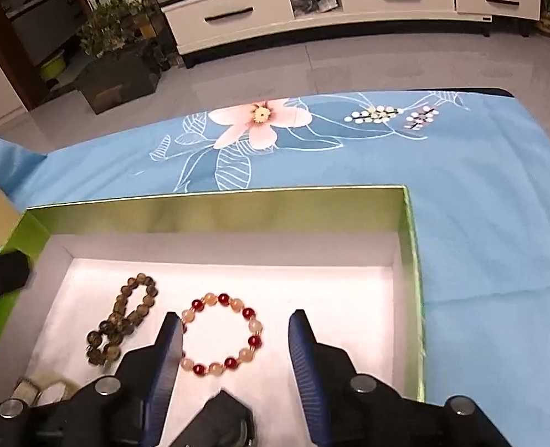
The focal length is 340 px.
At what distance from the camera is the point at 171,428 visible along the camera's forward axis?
0.551 ft

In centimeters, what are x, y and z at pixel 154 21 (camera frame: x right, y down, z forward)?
(-60.7, -108.1, 149.4)

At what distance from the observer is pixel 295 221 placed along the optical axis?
0.190 meters

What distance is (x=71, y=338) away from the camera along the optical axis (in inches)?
8.60

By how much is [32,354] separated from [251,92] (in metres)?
1.295

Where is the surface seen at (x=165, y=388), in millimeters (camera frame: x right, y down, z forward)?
(-31, 48, 86)

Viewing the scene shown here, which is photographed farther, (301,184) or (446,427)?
(301,184)

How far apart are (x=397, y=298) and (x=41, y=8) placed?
3548 mm

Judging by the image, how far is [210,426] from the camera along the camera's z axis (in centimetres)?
14.2

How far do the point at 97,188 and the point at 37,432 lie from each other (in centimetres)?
32.6

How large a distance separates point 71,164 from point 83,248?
0.646ft

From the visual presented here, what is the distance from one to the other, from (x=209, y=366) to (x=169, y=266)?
0.291 feet

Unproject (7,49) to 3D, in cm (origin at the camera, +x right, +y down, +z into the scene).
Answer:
(-191.0, -132.7, 167.6)

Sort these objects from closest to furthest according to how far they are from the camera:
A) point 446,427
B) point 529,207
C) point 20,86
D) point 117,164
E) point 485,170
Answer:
point 446,427 → point 529,207 → point 485,170 → point 117,164 → point 20,86

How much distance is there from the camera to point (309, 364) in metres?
0.091

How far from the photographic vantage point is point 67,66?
253.7cm

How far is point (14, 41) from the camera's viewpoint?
173.9cm

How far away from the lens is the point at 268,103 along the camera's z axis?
1.172 ft

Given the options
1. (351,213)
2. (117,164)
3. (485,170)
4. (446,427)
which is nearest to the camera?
(446,427)

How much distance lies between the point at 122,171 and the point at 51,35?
320.5 cm

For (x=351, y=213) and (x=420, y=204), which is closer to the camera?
(x=351, y=213)

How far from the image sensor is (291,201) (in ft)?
0.583

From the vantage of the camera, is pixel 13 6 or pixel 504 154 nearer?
pixel 504 154
